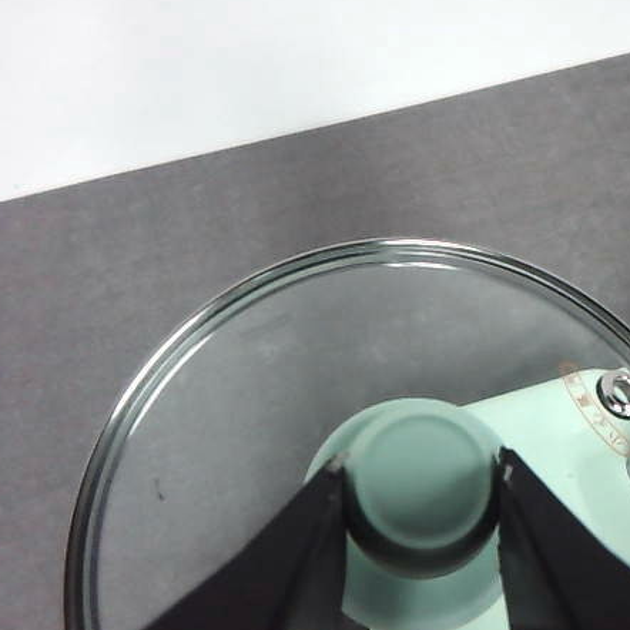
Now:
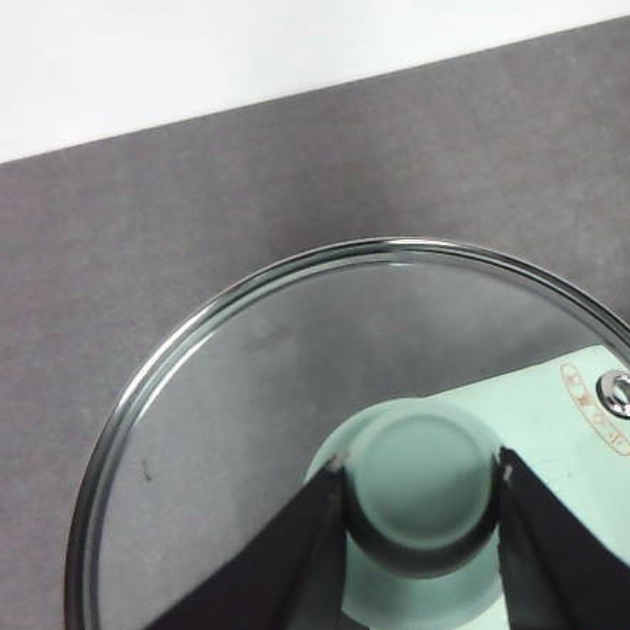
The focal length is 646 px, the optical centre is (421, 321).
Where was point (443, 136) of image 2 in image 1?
[444, 169]
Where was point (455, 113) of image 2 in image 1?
[455, 148]
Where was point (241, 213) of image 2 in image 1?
[251, 243]
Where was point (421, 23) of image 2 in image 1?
[422, 64]
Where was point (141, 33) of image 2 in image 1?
[159, 76]
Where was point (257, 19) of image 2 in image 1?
[268, 62]
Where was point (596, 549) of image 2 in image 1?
on the gripper
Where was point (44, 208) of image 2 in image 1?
[64, 239]
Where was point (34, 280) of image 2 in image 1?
[53, 307]
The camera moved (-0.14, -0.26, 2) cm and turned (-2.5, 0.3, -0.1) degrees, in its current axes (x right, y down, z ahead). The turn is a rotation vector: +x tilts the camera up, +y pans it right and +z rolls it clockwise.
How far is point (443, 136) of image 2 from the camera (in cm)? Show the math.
In image 1: (444, 169)
Lens distortion: small
Corrected for the turn = (444, 169) rotated by (2.5, -0.3, 0.1) degrees = (441, 139)
Parallax in y = 139 - 136 = 3 px, too small to triangulate
Estimated depth: about 53.6 cm
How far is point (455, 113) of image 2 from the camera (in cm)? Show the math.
In image 1: (455, 148)
Lens distortion: small
Corrected for the turn = (455, 148) rotated by (2.5, -0.3, 0.1) degrees = (452, 118)
Parallax in y = 118 - 113 = 5 px, too small to triangulate
Estimated depth: about 54.7 cm
